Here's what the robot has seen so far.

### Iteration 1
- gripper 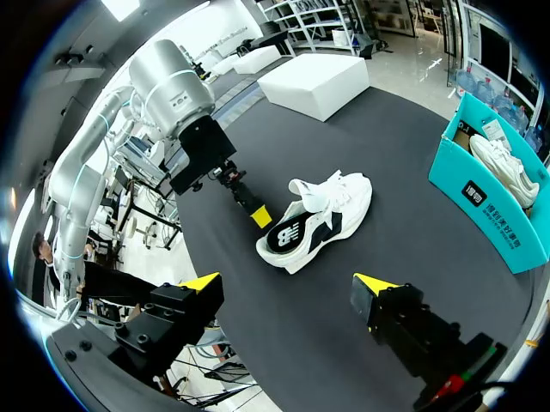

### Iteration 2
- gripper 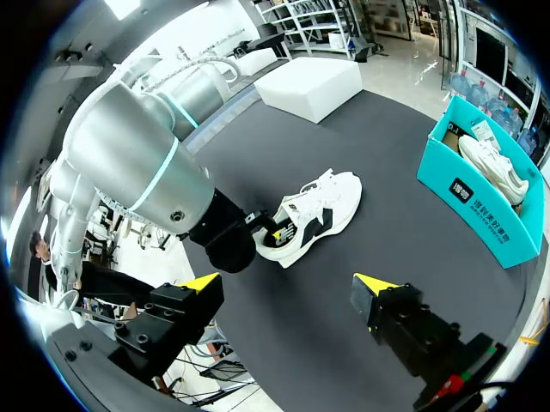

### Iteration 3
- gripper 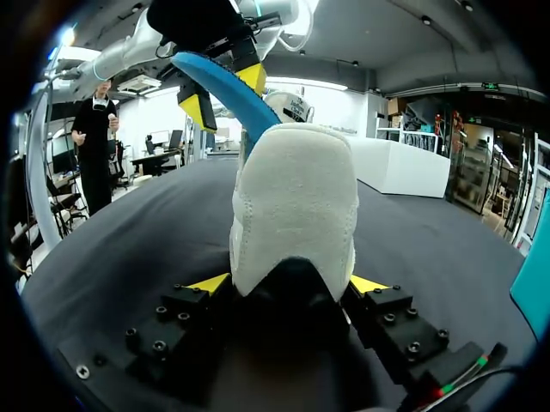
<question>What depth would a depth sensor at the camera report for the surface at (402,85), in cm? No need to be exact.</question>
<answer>It's about 301 cm away.</answer>
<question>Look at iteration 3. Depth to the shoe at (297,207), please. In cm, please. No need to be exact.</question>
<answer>Estimated at 7 cm.</answer>
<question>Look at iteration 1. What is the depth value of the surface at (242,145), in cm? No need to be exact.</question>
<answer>The depth is 70 cm.</answer>
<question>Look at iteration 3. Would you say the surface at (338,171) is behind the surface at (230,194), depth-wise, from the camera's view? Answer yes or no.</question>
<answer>no</answer>
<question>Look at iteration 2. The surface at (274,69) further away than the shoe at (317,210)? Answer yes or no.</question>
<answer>yes</answer>
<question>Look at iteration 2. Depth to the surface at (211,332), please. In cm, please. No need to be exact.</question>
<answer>The surface at (211,332) sits about 79 cm away.</answer>
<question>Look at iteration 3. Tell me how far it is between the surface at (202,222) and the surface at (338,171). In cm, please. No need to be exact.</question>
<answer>About 21 cm.</answer>
